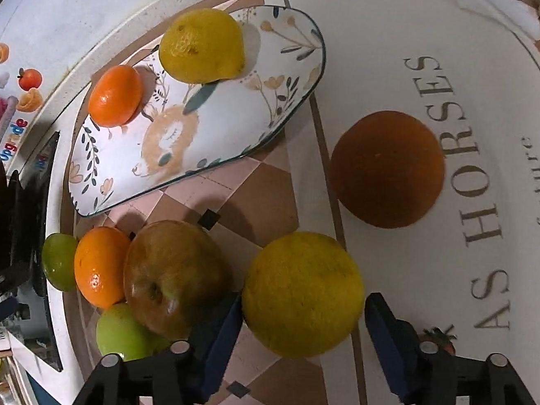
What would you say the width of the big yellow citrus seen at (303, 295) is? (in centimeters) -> 5.3 cm.
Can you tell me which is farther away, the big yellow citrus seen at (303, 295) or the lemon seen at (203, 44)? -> The lemon.
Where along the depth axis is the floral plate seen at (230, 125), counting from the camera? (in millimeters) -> 157 mm.
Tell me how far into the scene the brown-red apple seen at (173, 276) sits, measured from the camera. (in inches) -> 4.1 in.
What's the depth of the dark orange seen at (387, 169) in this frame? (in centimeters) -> 9.6 cm.
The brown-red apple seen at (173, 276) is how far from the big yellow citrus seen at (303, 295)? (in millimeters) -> 61 mm.
